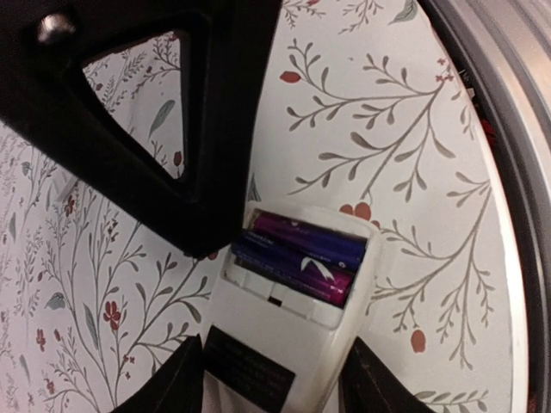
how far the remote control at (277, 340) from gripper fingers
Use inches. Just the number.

0.6

